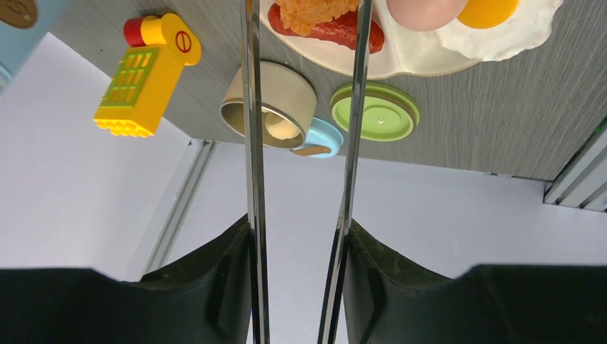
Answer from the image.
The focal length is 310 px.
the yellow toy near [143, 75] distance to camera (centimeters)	33
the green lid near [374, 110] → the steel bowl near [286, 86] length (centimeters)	11
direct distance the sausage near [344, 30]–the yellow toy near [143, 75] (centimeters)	22
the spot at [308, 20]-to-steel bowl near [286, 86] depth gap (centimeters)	14
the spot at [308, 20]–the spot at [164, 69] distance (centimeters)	20
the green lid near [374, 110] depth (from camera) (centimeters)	38
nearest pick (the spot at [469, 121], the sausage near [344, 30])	sausage near [344, 30]
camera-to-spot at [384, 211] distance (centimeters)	59
